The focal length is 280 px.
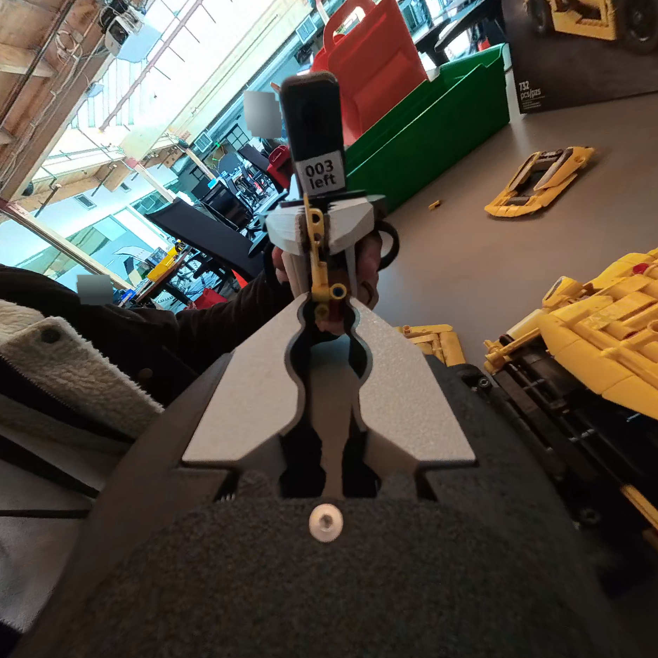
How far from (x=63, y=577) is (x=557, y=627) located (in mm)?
76

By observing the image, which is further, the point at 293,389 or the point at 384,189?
the point at 384,189

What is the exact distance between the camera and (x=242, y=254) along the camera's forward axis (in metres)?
1.24

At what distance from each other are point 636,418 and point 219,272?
3.99 meters

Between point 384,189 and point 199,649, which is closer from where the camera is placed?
point 199,649

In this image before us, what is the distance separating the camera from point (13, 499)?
0.23 m

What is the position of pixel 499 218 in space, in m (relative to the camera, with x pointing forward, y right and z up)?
(0.329, 0.199, 0.131)

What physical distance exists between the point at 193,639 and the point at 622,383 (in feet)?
0.51

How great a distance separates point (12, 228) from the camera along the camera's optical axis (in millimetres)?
4606

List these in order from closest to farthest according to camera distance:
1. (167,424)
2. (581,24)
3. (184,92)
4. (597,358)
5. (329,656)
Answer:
(329,656)
(167,424)
(597,358)
(581,24)
(184,92)

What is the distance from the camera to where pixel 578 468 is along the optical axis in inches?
4.84

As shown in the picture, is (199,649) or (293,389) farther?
(293,389)

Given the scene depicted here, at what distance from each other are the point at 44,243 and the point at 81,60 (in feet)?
9.36

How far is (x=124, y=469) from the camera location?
0.06m

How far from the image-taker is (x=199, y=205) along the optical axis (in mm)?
4058

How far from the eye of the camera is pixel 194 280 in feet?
14.40

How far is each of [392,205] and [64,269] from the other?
21.419 ft

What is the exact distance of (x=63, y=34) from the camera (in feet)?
11.25

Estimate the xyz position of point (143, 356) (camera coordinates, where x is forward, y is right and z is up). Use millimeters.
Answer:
(365, -238, -35)

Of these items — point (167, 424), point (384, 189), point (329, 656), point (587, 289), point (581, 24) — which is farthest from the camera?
point (384, 189)

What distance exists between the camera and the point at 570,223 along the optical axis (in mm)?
263

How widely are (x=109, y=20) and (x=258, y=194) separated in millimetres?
2406

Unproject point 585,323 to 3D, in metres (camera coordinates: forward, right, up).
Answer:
(0.133, 0.121, 0.003)
